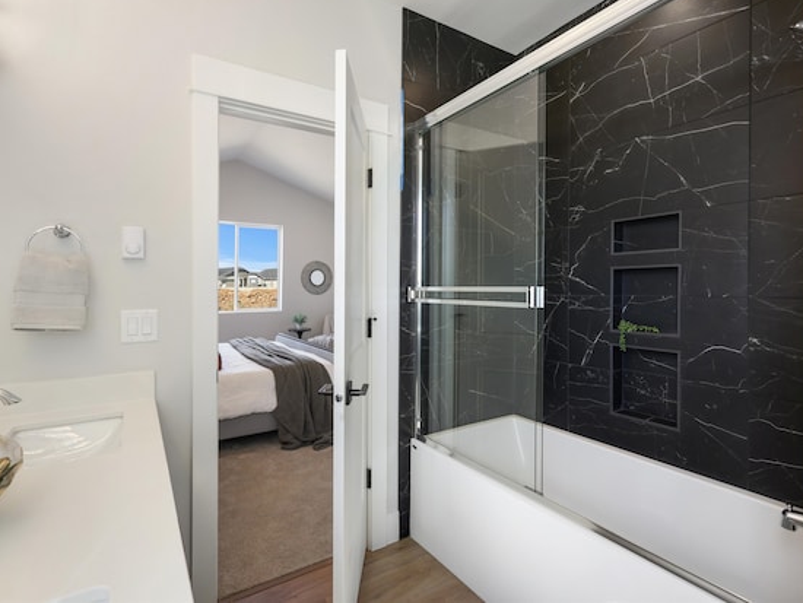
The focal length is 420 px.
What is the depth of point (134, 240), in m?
1.499
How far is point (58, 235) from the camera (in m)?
1.389
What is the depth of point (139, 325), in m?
1.517
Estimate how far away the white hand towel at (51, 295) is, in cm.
131.9
